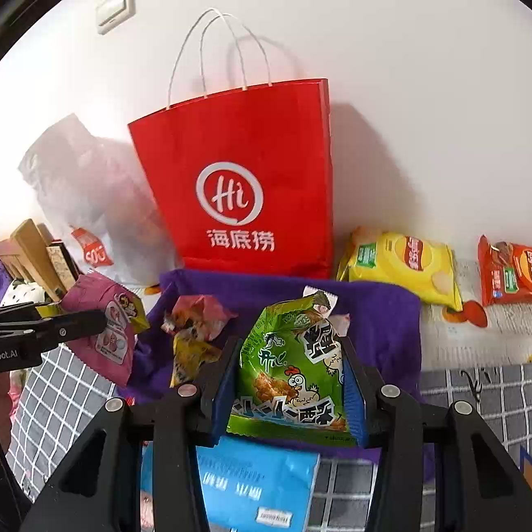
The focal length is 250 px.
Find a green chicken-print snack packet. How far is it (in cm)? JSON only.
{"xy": [289, 388], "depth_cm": 8.8}
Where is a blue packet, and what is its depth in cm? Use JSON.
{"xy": [255, 486], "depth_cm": 14.5}
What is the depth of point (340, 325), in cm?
29.3
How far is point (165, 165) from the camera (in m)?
0.253
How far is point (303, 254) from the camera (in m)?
0.309
